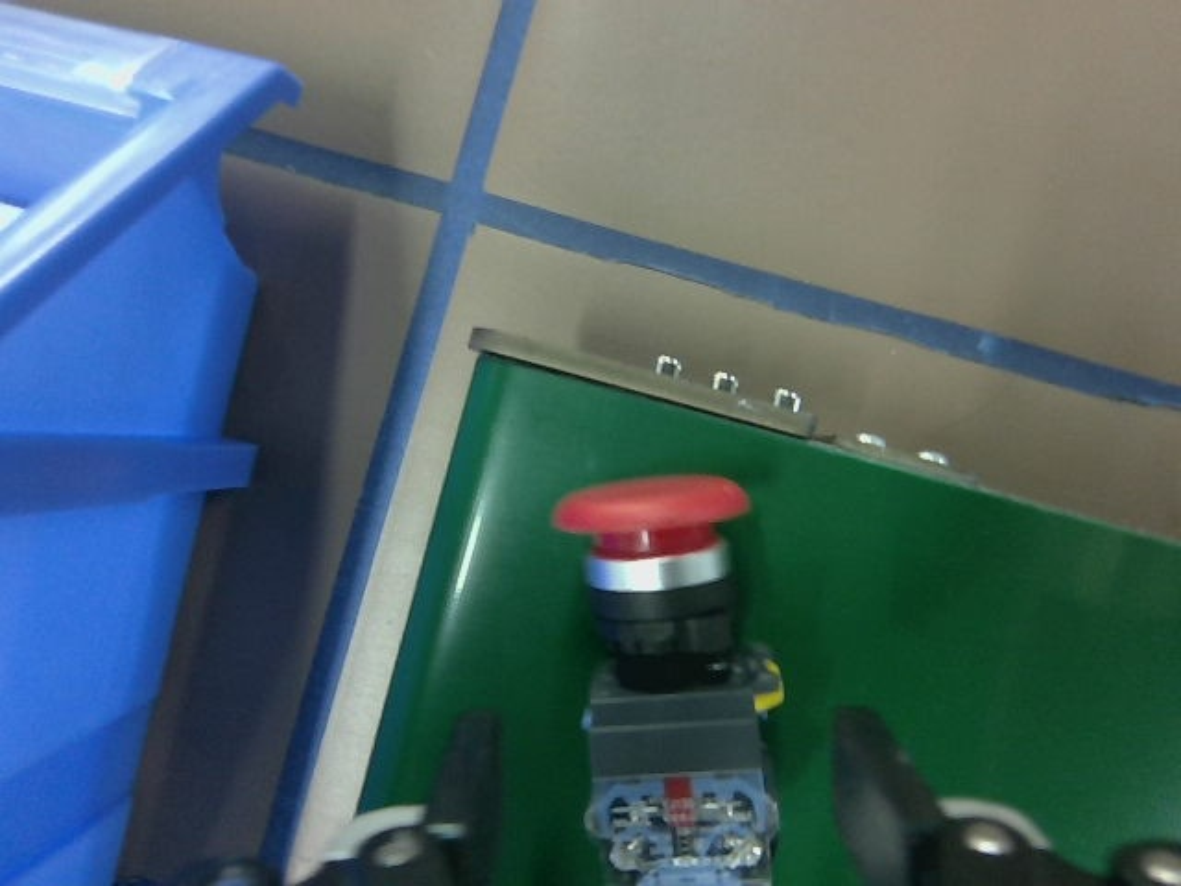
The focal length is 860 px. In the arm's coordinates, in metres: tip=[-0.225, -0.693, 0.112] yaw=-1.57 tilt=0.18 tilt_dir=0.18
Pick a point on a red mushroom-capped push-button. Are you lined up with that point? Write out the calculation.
Red mushroom-capped push-button: pixel (646, 517)
Where the gripper would land: (660, 737)
Gap right in the picture ≈ -0.001 m
Gap up in the picture ≈ 0.044 m
Picture right, in the arm's axes = (cos(yaw), sin(yaw)) = (cos(-1.57), sin(-1.57)) = (0.001, -1.000)
Picture up, in the arm's axes = (-sin(yaw), cos(yaw)) = (1.000, 0.001)
Move = gap right × picture right + gap up × picture up = -0.001 × (0.001, -1.000) + 0.044 × (1.000, 0.001) = (0.044, 0.001) m
New position = tip + move = (-0.225, -0.693) + (0.044, 0.001) = (-0.181, -0.692) m
Distance to move = √(0.044² + 0.001²) = 0.044 m
Lined up (within 0.02 m)? 0.044 ≥ 0.02, so no
